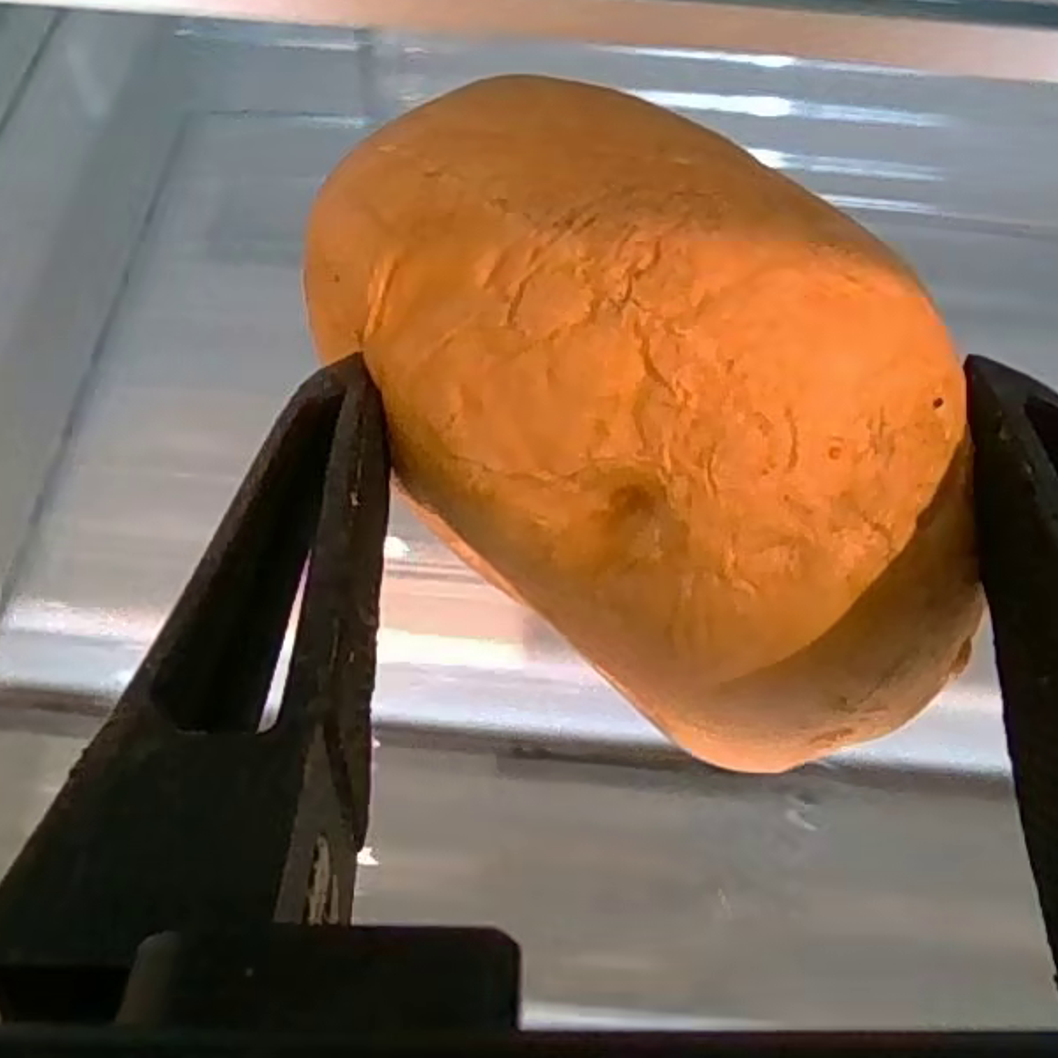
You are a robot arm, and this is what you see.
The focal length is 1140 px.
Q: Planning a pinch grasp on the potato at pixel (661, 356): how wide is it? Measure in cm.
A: 5.1 cm
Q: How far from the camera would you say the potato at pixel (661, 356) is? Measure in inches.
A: 4.1 in
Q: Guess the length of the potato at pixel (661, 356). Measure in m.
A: 0.083 m
